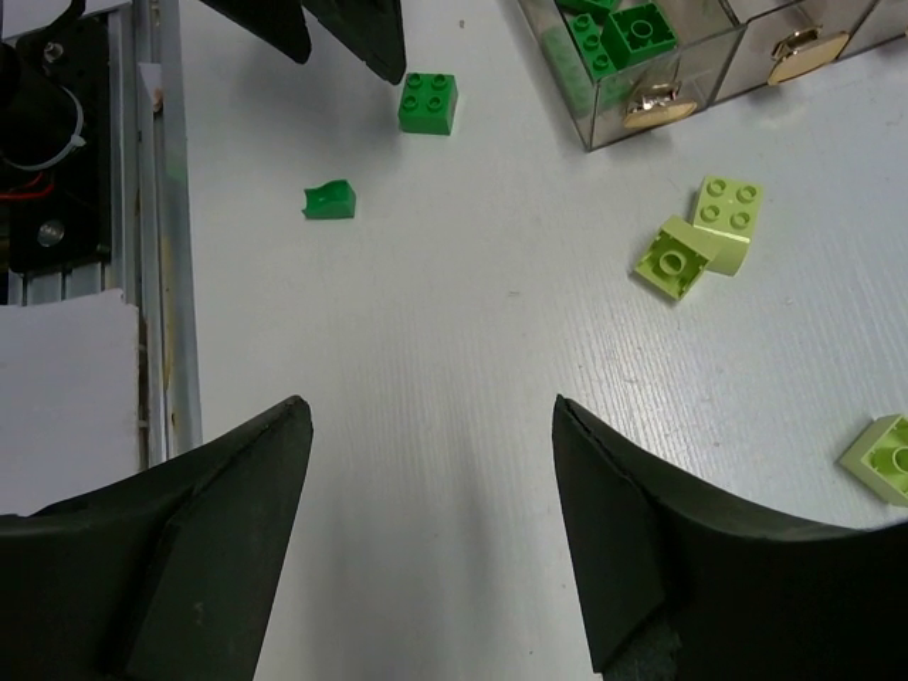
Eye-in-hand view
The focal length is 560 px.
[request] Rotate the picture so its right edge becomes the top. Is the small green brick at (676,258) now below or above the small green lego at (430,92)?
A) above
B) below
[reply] A)
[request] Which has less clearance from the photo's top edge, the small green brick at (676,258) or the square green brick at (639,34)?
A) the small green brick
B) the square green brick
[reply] B)
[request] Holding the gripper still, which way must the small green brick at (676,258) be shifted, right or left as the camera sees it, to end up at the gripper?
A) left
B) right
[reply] A)
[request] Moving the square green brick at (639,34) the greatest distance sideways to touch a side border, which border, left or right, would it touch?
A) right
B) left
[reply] B)
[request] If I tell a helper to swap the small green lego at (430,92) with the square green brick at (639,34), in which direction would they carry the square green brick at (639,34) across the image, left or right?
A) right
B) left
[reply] B)
